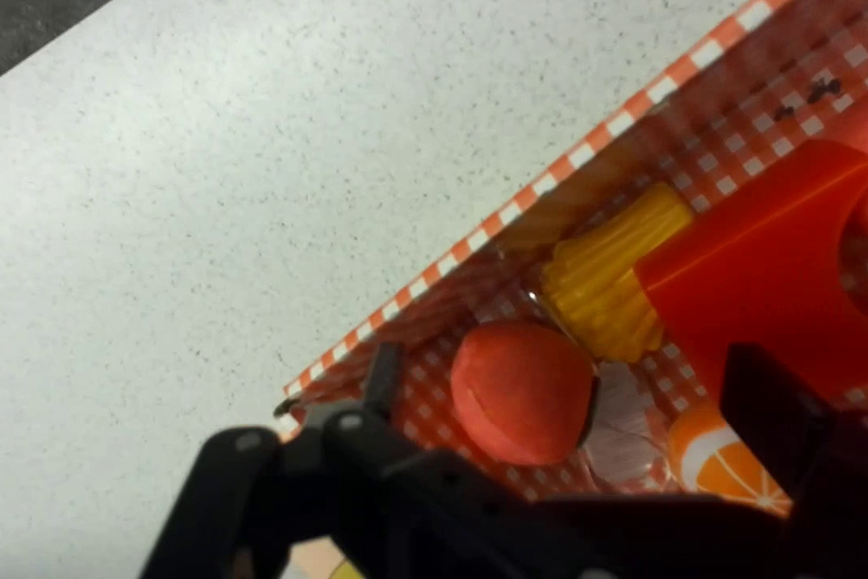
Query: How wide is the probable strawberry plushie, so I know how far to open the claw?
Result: 4.8 centimeters
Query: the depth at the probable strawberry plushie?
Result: 19.1 centimeters
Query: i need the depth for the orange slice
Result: 20.3 centimeters
